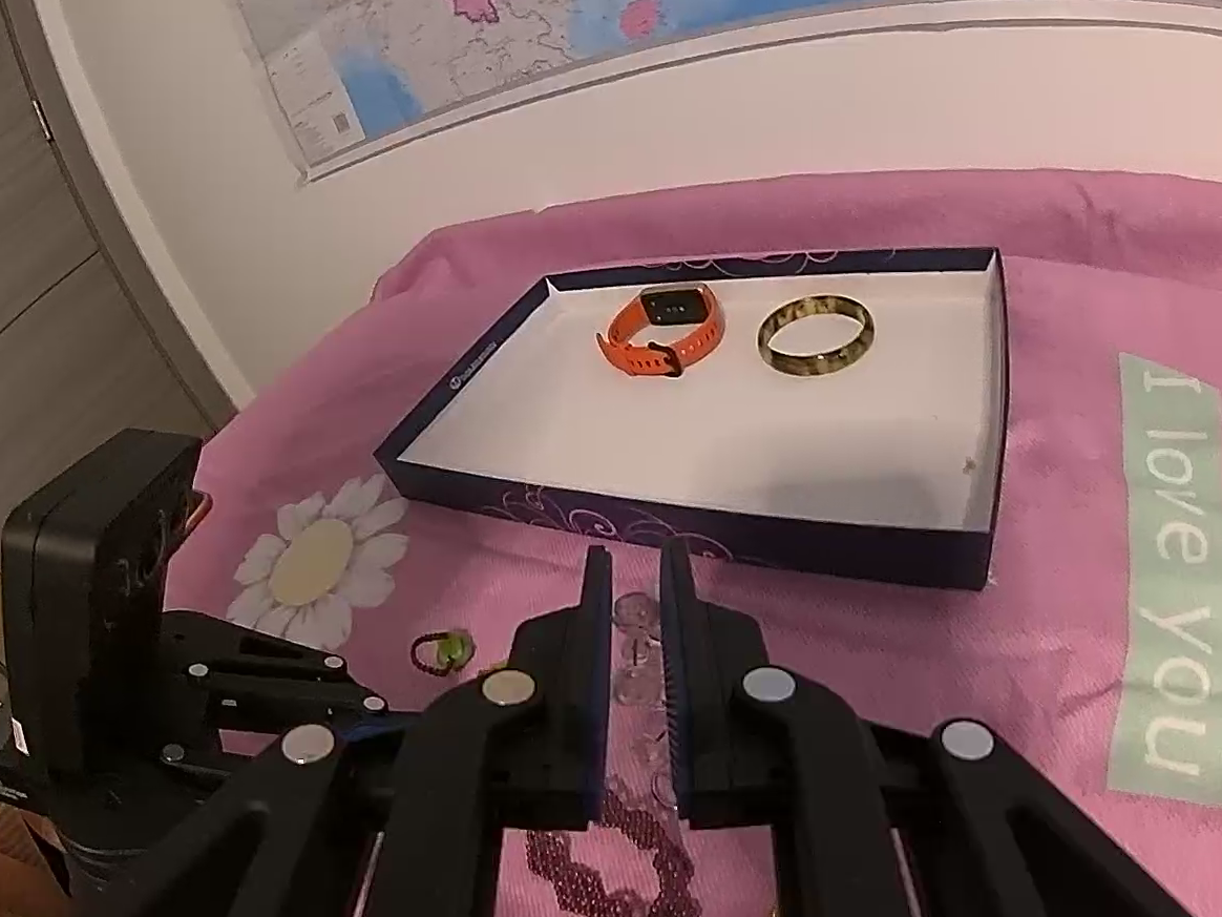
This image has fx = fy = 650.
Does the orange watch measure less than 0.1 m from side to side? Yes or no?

Yes

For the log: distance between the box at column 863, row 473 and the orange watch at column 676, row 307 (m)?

A string stretched from the box at column 863, row 473 to the orange watch at column 676, row 307 would measure 0.169 m.

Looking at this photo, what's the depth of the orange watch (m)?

Measured from the camera, the orange watch is 0.381 m away.

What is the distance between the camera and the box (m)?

The estimated depth of the box from the camera is 0.252 m.

